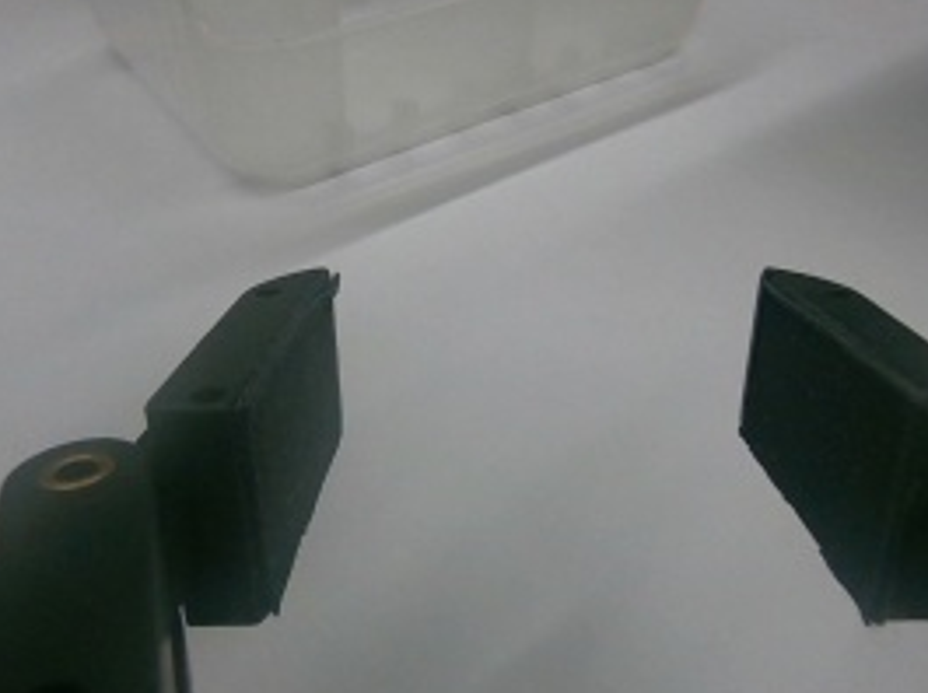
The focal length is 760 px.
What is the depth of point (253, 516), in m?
0.074
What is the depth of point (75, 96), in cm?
27.4
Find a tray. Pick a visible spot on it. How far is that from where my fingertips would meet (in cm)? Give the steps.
Where the fingertips would meet: pixel (531, 314), depth ≈ 10.8 cm
Tray: pixel (404, 33), depth ≈ 22.6 cm
Forward = object depth − fingertip depth = 22.6 − 10.8 = 11.8 cm
Right of the fingertips ≈ -3.3 cm
Down from the fingertips ≈ -8.9 cm
Straight-line distance = √(forward² + right² + down²) = √(11.8² + (-3.3)² + (-8.9)²) = 15.1 cm
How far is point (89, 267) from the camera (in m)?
0.213
